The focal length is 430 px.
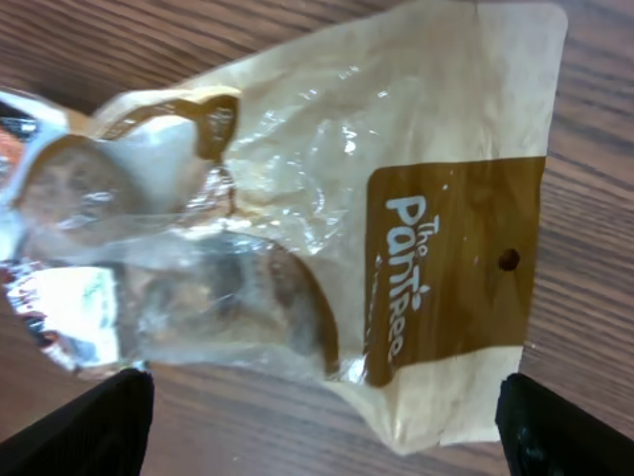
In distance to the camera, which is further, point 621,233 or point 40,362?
point 40,362

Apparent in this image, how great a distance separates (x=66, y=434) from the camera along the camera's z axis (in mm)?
67

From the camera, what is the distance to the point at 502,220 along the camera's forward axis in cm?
14.3

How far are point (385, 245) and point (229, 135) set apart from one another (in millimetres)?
65

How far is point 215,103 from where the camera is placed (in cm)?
14.7

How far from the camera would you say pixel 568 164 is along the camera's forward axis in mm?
135

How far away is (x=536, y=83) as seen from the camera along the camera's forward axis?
0.129 meters

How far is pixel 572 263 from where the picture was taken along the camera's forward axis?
0.478 ft

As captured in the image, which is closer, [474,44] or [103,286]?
[474,44]

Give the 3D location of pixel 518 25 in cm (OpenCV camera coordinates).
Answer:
(6.0, -6.3, 12.5)

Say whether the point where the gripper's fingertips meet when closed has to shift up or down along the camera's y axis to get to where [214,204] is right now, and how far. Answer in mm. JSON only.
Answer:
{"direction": "up", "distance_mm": 46}

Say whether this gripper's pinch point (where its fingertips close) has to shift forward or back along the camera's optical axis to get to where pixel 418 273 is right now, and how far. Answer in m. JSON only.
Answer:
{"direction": "forward", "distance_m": 0.051}

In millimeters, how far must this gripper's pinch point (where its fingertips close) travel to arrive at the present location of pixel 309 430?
127

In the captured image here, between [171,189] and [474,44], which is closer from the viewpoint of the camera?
[474,44]

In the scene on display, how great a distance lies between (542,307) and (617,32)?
9.1 cm

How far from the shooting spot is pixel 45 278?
171mm

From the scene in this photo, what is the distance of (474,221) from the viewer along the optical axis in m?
0.142

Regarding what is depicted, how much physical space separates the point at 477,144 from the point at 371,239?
46 mm

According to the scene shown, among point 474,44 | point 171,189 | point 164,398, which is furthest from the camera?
point 164,398

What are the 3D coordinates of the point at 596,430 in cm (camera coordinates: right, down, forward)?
(4.3, 3.0, 6.5)

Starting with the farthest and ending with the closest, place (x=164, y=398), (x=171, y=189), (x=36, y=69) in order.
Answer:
(x=164, y=398) → (x=36, y=69) → (x=171, y=189)

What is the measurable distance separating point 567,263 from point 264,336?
0.111m

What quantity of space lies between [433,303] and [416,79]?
75 mm

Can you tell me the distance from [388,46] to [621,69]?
0.225ft

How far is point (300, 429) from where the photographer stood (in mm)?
209

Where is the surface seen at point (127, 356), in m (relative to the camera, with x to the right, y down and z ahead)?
(-0.077, 0.048, 0.176)

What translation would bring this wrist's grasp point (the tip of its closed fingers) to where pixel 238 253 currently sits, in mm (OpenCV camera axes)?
(-30, -29, 61)
